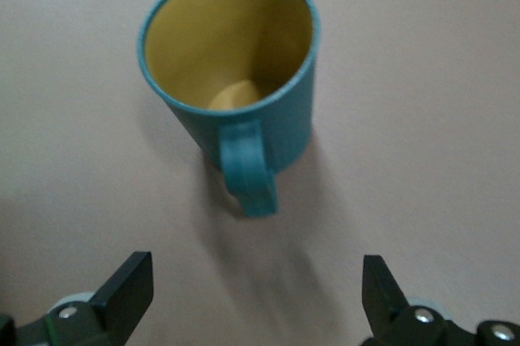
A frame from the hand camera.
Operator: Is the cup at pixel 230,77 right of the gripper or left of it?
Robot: left
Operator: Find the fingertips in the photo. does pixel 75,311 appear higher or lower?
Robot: lower
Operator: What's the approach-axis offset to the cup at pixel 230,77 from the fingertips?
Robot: around 9.0 centimetres
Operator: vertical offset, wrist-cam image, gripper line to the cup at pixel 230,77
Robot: 9.6 centimetres up
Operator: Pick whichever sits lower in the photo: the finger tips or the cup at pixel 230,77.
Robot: the finger tips
